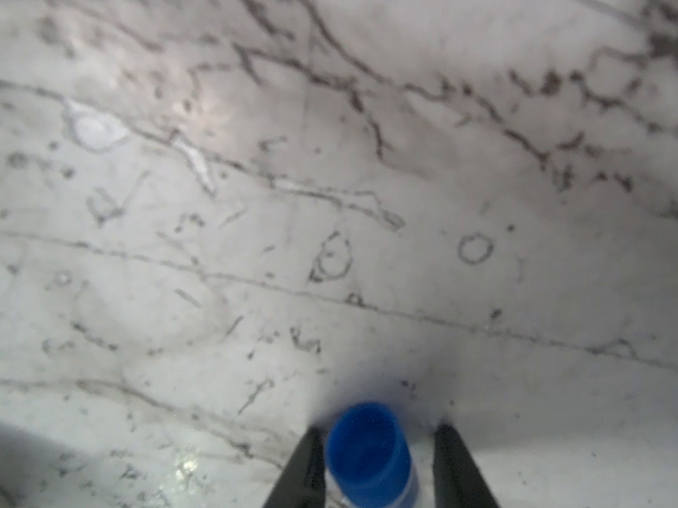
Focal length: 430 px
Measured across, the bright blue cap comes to 0.016 m.
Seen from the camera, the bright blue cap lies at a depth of 0.086 m.
